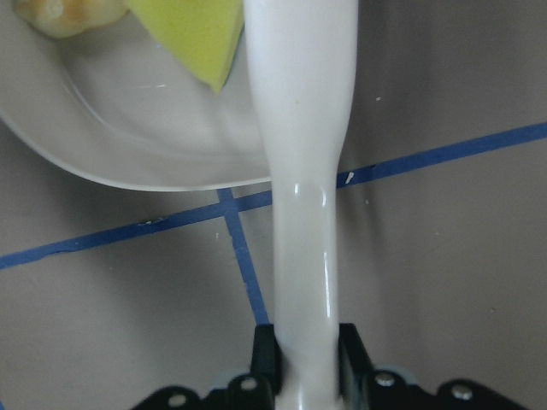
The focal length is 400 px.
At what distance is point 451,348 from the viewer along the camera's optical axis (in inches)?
11.42

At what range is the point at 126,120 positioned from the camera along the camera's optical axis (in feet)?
0.817

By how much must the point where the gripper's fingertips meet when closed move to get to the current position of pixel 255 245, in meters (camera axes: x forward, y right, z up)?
(0.114, -0.025, 0.031)

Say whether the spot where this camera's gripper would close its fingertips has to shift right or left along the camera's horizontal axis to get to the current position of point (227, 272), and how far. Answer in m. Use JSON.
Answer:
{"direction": "left", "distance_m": 0.045}

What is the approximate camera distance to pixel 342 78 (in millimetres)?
139

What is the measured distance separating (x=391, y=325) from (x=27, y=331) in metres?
0.276

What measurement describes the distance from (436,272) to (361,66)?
147mm

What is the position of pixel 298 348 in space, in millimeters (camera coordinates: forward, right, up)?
(137, 8, -49)

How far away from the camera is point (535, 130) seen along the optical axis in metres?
0.243

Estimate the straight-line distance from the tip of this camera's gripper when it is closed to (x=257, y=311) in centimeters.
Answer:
13.3

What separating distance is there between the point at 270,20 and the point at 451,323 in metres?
0.246

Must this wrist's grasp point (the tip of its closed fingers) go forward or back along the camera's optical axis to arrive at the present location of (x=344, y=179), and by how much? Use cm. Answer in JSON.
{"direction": "forward", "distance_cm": 9.7}

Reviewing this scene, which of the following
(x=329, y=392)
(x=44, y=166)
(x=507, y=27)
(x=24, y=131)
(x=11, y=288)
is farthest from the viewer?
(x=11, y=288)

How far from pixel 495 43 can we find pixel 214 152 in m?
0.179

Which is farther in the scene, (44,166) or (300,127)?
(44,166)

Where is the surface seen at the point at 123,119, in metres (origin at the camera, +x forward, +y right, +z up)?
(0.249, -0.095, 0.055)

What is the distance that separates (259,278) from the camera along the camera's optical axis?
0.923ft

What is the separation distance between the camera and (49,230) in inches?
10.99

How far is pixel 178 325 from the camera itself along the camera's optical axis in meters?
0.296

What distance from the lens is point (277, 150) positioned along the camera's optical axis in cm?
14.3

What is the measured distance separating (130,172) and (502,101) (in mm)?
224

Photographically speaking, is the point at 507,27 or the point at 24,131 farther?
the point at 507,27

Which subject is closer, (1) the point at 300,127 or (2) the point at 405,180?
(1) the point at 300,127

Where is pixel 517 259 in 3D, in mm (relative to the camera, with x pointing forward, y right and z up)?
(267, 164, -36)

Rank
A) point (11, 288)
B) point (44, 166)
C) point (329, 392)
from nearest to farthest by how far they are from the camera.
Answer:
point (329, 392) < point (44, 166) < point (11, 288)

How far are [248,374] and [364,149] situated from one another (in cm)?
17.3

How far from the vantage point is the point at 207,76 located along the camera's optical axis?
224mm
